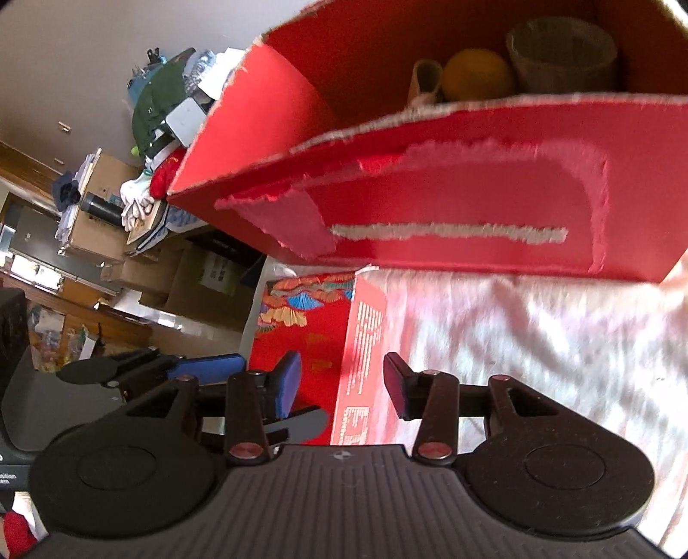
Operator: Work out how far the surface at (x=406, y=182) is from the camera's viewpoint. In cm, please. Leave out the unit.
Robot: 12.2
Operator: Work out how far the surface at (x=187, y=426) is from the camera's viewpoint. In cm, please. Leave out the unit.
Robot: 6.5
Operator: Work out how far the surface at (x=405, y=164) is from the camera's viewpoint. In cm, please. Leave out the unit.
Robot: 11.1
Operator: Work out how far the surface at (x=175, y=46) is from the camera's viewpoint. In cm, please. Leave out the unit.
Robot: 61.1
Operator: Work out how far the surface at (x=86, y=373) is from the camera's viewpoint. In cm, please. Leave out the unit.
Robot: 13.5
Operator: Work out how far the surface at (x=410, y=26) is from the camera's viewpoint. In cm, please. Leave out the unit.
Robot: 20.2
